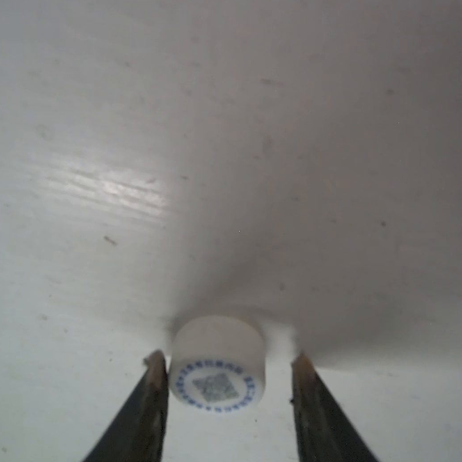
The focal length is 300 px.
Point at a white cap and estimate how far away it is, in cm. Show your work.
Position in the image: (217, 380)
Opposite edges: (170, 363), (265, 365)
Size in the image = sqrt((265 - 170)^2 + (365 - 363)^2) = 95 px
Actual size ≈ 2.7 cm
Distance = focal length * actual size / size in the image = 300 * 2.7 / 95 = 8.5 cm
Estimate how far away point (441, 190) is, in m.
0.072
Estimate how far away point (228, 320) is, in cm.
9.3
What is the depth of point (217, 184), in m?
0.074
